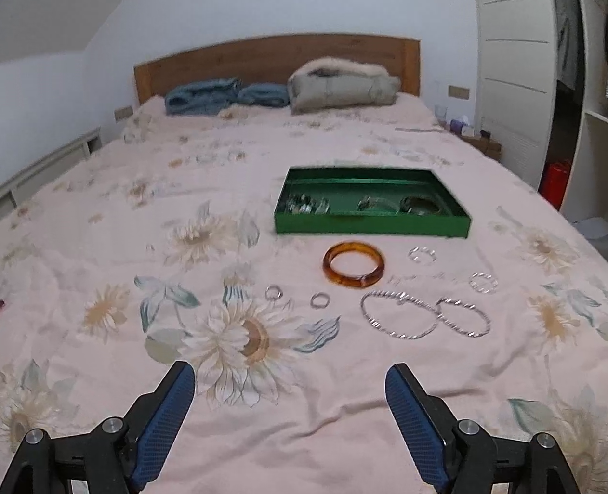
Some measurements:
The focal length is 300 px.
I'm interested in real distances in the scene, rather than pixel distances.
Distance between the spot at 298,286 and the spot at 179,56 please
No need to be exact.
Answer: 6 ft
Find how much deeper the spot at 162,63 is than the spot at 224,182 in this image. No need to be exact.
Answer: 3 ft
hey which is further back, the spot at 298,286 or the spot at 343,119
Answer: The spot at 343,119
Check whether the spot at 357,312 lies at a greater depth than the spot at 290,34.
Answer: No
